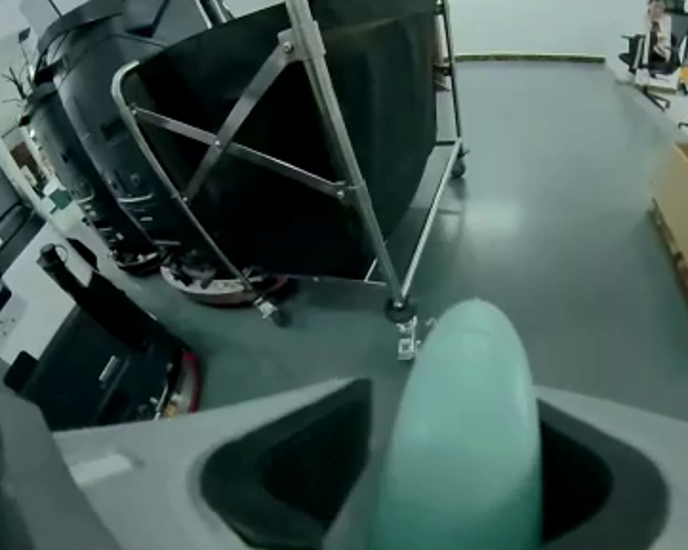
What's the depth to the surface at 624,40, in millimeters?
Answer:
About 1457mm
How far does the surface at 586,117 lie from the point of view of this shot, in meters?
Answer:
About 1.235m
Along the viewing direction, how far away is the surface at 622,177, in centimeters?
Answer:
About 83.4cm
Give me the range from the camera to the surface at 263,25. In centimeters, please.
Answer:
About 31.2cm
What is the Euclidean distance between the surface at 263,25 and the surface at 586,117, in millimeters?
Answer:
About 2008mm
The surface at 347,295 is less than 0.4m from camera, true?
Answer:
No
